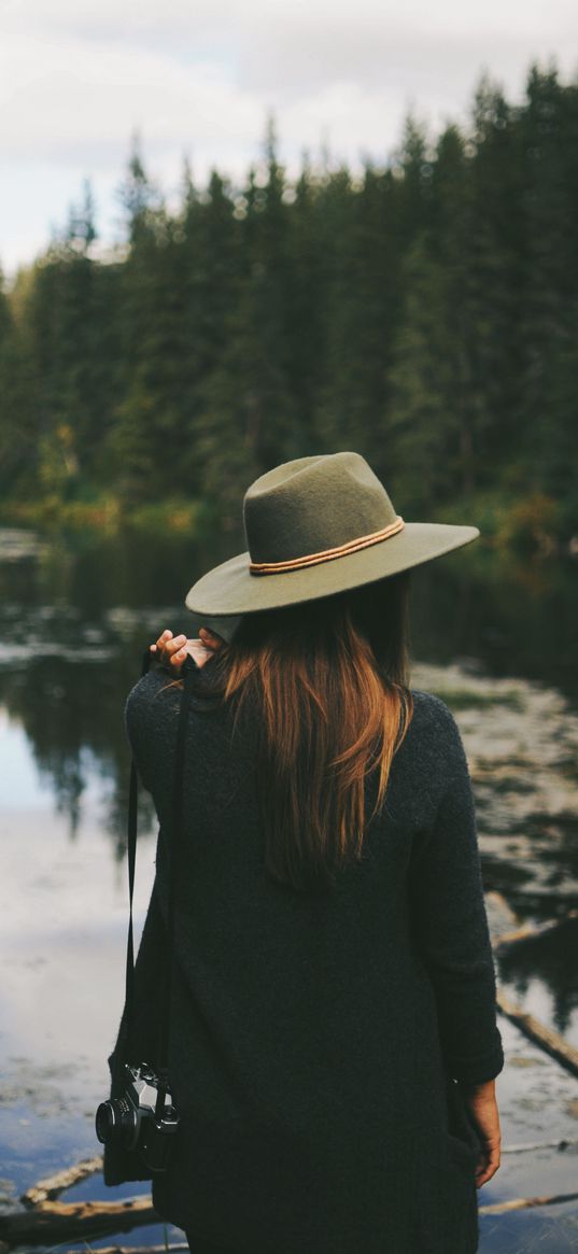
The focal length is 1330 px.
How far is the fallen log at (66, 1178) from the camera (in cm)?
349.4
